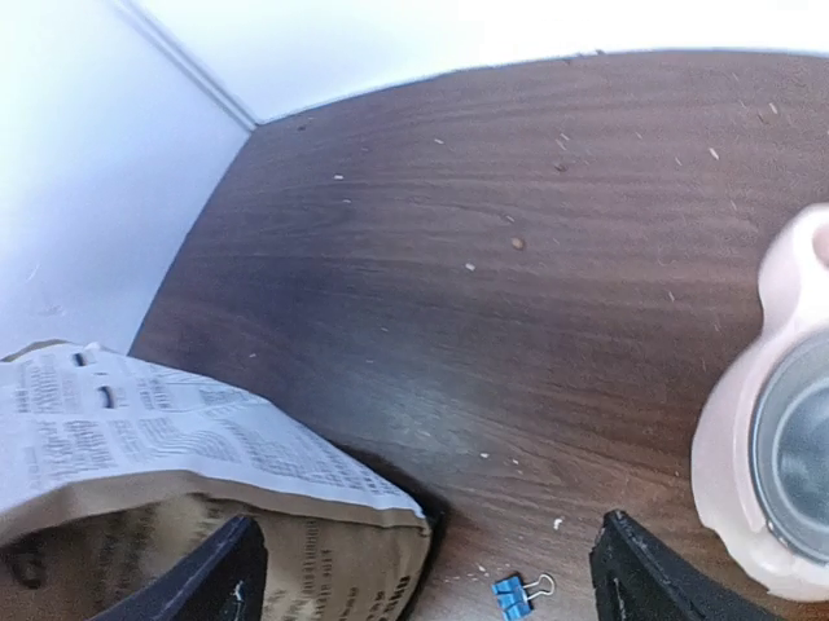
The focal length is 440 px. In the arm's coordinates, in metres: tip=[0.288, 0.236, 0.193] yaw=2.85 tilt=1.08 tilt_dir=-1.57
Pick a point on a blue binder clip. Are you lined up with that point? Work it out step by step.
Blue binder clip: pixel (518, 595)
Where the gripper would land if lowered vertically: (573, 546)
Offset right in the picture ≈ -0.034 m
Offset up in the picture ≈ -0.027 m
Picture right, in the arm's axes = (cos(yaw), sin(yaw)) = (cos(2.85), sin(2.85)) = (-0.958, 0.287)
Picture up, in the arm's axes = (-sin(yaw), cos(yaw)) = (-0.287, -0.958)
Move = offset right × picture right + offset up × picture up = -0.034 × (-0.958, 0.287) + (-0.027) × (-0.287, -0.958) = (0.040, 0.016) m
Goal = tip + move = (0.288, 0.236) + (0.040, 0.016) = (0.328, 0.252) m
Distance to move = √(0.040² + 0.016²) = 0.043 m
Lined up (within 0.02 m)? 0.043 ≥ 0.02, so no
